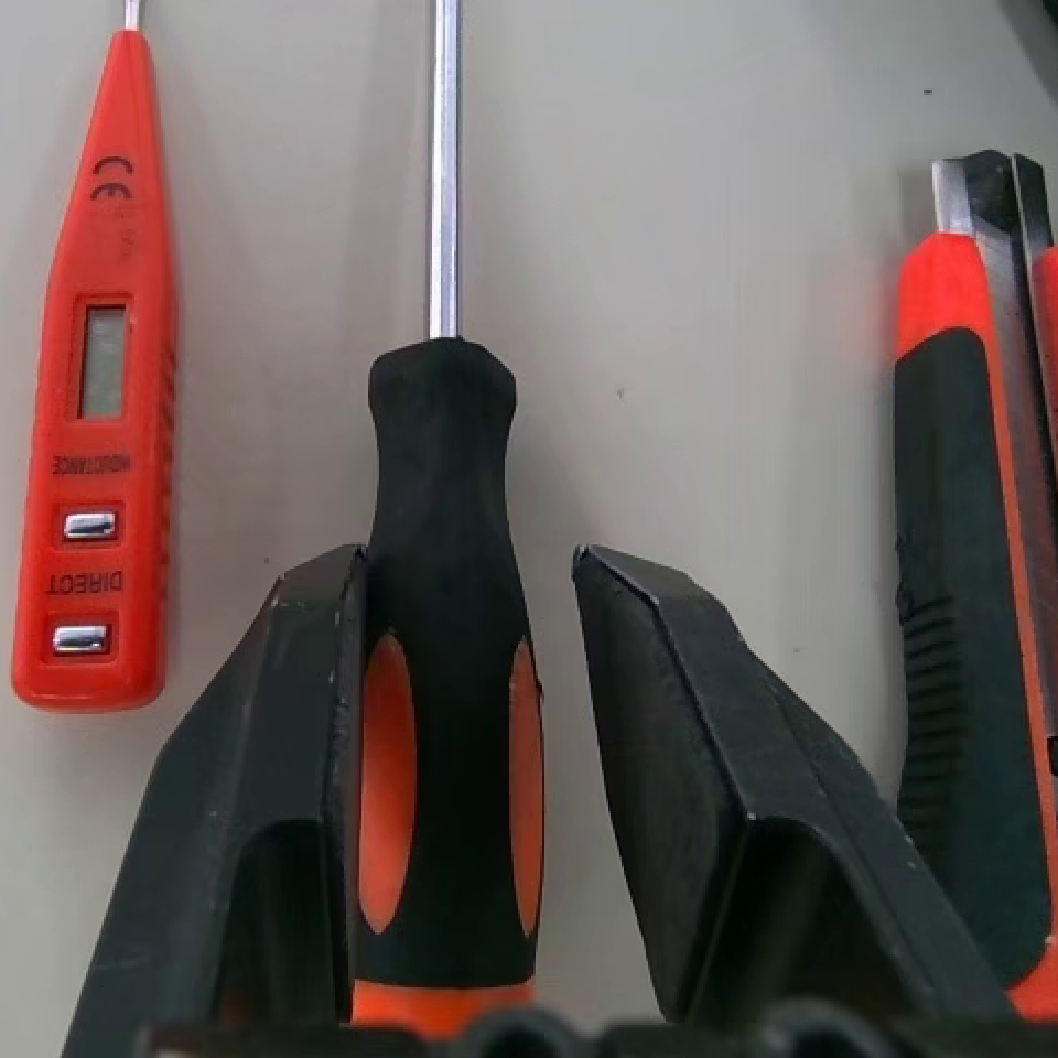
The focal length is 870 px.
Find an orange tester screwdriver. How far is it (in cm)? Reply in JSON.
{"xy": [91, 607], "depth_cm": 9.6}
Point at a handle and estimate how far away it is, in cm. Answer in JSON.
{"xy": [973, 799], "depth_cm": 10.0}
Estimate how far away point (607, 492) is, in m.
0.121
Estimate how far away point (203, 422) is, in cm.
11.6
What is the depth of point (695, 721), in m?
0.065
